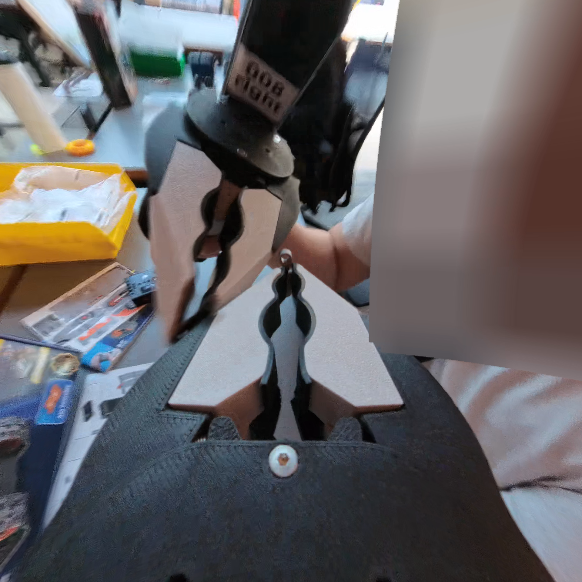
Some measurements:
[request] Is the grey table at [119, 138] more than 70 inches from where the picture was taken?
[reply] no
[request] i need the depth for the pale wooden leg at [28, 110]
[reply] approximately 24.6 inches
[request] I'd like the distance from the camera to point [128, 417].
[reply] approximately 2.4 inches
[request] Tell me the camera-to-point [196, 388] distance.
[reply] approximately 2.7 inches
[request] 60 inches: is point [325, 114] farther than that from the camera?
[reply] no
